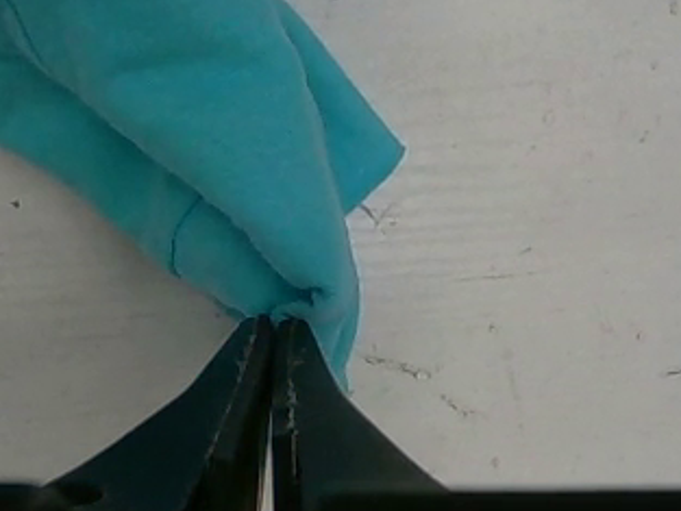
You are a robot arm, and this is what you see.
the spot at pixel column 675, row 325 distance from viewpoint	9.5 in
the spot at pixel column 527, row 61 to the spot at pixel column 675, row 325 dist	3.5 in
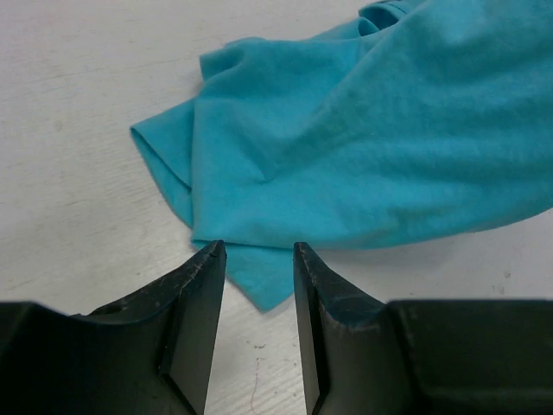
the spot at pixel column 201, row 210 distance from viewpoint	8.8 in
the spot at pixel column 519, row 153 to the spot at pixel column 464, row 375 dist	7.3 in
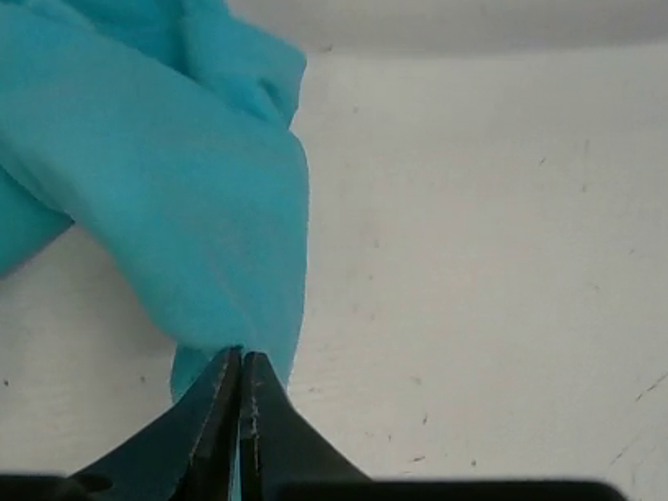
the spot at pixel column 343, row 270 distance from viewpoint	11.0 in
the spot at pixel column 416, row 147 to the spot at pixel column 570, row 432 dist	6.3 in
